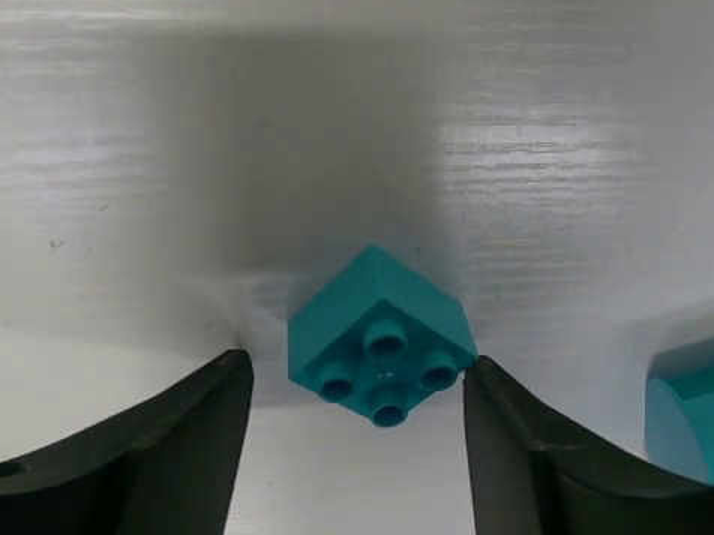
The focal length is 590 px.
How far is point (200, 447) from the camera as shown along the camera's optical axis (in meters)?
0.11

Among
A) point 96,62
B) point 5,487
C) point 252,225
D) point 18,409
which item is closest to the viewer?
point 5,487

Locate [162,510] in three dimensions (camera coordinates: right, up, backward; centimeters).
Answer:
(-3.1, -3.9, -9.2)

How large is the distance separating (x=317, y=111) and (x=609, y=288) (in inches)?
3.44

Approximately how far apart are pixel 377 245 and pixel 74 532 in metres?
0.08

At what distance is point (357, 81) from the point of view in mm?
110

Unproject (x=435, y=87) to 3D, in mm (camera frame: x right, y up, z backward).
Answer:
(15, 34, -112)

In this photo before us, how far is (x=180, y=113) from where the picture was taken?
4.35 inches

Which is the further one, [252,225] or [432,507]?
[432,507]

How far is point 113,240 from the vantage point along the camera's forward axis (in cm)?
12.6

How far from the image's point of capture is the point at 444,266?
0.14 m

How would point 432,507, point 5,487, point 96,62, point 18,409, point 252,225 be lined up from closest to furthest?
point 5,487, point 96,62, point 252,225, point 18,409, point 432,507

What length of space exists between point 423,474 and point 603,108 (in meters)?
0.13

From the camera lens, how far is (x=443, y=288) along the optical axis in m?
0.14

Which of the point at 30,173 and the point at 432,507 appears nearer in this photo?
the point at 30,173

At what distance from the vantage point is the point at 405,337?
122 millimetres

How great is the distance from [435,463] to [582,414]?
0.05 metres

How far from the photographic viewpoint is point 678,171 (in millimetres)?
129

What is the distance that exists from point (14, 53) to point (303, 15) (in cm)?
4.9

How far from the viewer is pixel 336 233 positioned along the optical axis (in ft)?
0.43

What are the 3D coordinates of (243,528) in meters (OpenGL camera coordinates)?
(-0.040, -0.092, -0.202)

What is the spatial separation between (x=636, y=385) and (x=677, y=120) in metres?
0.09
